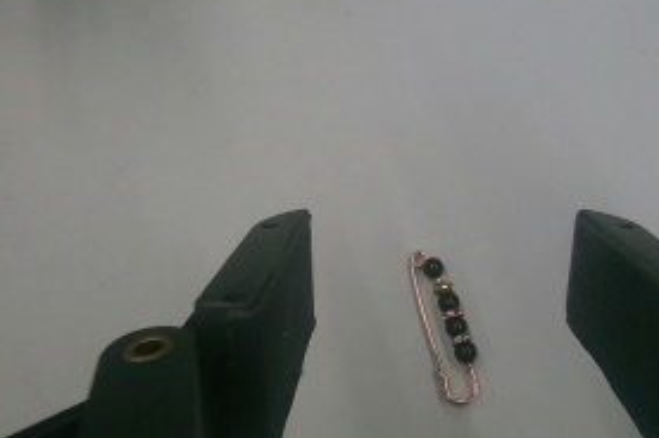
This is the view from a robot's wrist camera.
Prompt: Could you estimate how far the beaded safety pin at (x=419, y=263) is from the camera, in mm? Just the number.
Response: 189

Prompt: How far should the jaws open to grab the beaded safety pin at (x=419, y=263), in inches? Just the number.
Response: 0.6

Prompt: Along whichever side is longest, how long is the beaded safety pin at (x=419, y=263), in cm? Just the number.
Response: 5.5

